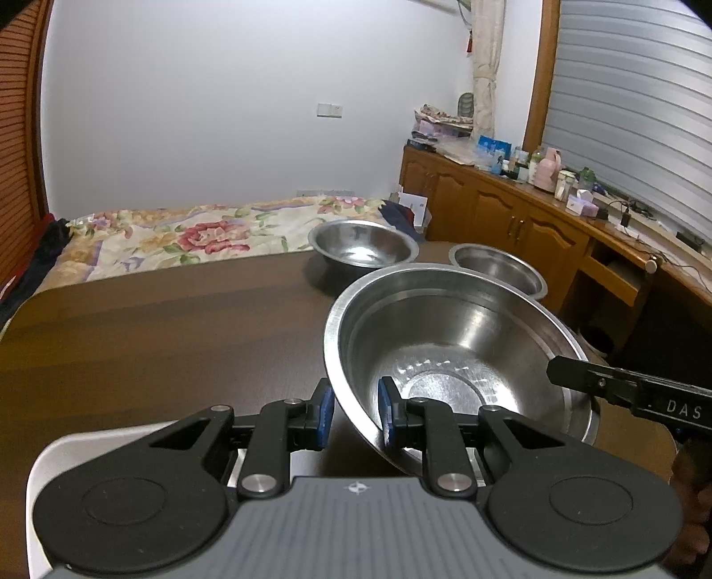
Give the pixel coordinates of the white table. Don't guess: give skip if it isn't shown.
skip
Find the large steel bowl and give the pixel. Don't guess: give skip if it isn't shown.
(x=454, y=352)
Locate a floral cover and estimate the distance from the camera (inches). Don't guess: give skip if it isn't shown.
(x=178, y=232), 40.6 inches
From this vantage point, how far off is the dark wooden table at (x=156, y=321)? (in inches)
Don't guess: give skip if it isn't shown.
10.8
